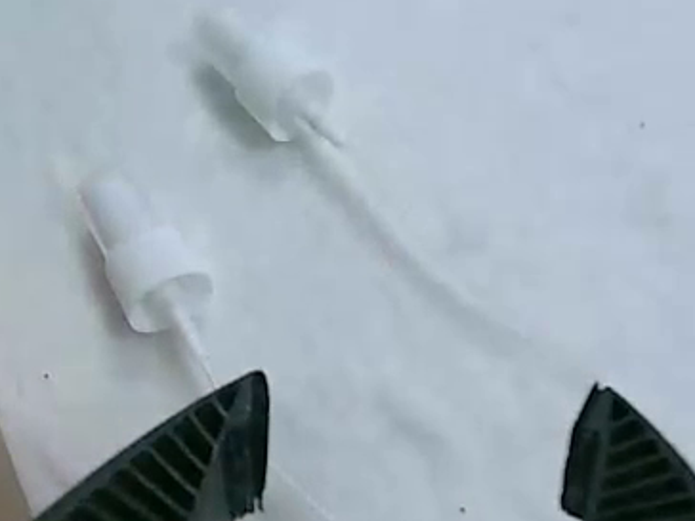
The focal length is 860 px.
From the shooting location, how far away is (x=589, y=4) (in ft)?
0.910

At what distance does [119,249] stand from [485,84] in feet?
0.394

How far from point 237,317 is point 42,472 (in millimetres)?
64

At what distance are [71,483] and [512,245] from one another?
0.135 meters

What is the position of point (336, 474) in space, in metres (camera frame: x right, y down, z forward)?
(-0.003, 0.054, 0.217)

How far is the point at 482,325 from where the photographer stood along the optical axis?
236mm

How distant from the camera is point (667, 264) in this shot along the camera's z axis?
0.238 meters

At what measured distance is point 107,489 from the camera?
10.4 cm

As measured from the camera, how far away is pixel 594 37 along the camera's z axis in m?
0.271

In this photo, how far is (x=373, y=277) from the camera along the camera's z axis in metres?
0.241

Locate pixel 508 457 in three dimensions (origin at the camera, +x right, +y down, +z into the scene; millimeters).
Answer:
(41, 50, 219)

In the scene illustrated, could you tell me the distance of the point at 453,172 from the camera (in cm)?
25.2

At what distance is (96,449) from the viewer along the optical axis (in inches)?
8.77

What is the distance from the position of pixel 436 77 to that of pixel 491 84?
0.66 inches

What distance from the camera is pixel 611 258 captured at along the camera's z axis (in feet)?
0.788

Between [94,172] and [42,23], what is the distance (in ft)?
0.203

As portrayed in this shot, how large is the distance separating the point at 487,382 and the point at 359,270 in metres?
0.047

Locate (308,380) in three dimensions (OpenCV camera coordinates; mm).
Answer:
(-10, 32, 229)
